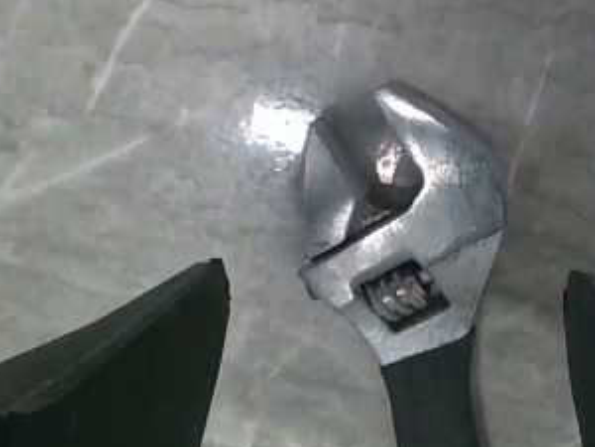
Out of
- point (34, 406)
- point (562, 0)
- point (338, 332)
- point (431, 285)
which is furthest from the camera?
point (338, 332)

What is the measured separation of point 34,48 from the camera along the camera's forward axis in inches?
7.23

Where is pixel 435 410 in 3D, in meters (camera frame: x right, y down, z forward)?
(0.033, 0.045, 0.186)

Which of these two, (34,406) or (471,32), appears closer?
(34,406)

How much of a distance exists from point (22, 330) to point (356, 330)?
8.8 centimetres

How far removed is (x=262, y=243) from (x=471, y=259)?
1.98 inches

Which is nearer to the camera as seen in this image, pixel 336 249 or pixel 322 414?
pixel 336 249

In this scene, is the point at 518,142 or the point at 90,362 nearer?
the point at 90,362

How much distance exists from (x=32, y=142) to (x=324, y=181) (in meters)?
0.072

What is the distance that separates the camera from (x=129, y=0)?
173 mm

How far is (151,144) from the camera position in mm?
185

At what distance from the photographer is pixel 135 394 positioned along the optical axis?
0.360 feet

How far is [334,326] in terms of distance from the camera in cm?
19.0

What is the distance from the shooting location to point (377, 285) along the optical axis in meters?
0.172

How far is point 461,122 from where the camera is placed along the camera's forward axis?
16.2 centimetres

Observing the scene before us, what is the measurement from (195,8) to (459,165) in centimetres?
6.5

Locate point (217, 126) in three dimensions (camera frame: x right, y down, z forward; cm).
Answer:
(-1.7, -2.2, 17.8)

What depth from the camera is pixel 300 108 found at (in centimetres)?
17.1

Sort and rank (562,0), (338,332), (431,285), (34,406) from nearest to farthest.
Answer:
(34,406)
(562,0)
(431,285)
(338,332)

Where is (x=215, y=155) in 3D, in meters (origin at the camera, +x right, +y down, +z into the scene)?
(-0.018, -0.015, 0.181)

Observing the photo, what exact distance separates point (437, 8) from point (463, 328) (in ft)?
0.232

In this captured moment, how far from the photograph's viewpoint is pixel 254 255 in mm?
188

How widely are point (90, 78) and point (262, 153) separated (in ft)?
0.139
